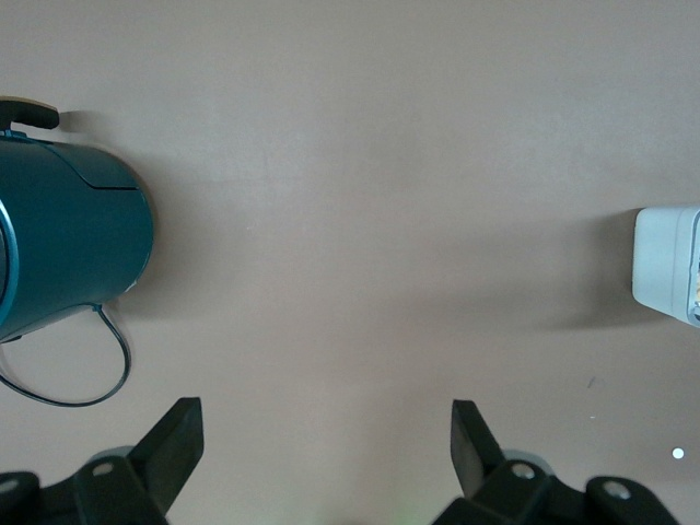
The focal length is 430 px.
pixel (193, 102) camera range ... 59.2 centimetres.
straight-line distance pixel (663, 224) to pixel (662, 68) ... 22.2 centimetres.
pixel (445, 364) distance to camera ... 65.0 centimetres.
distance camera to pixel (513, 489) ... 9.8 centimetres.
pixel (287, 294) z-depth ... 63.5 centimetres.
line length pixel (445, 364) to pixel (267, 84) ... 48.4 centimetres.
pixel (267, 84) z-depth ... 58.7 centimetres.
